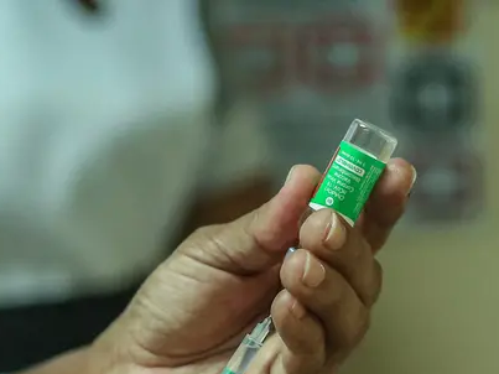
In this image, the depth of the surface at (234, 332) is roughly 22.1 inches.
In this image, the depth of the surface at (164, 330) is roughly 22.8 inches.
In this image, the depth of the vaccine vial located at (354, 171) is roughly 19.8 inches.
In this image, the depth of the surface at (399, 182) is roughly 20.2 inches.
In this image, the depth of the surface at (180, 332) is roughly 22.6 inches.
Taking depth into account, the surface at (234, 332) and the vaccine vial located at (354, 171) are 3.3 inches apart.
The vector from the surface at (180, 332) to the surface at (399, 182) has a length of 4.1 inches.
